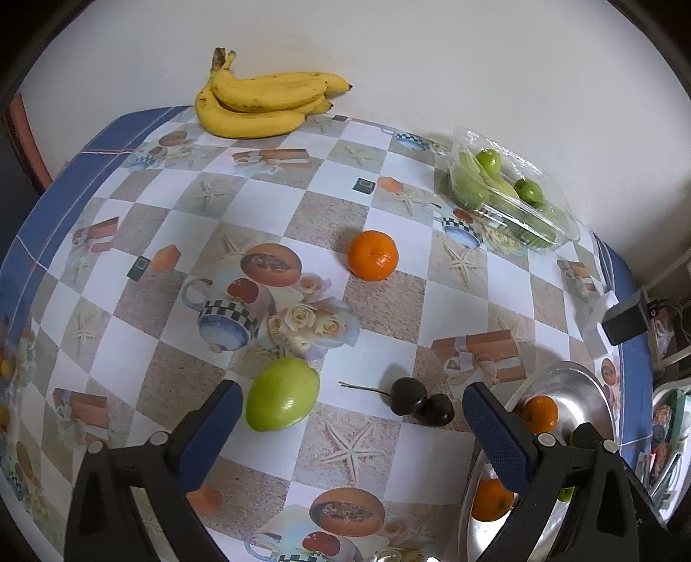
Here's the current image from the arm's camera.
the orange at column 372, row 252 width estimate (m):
0.039
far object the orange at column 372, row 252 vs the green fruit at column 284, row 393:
orange
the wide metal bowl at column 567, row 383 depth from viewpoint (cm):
19.0
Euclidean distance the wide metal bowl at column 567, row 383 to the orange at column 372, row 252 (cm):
23.1
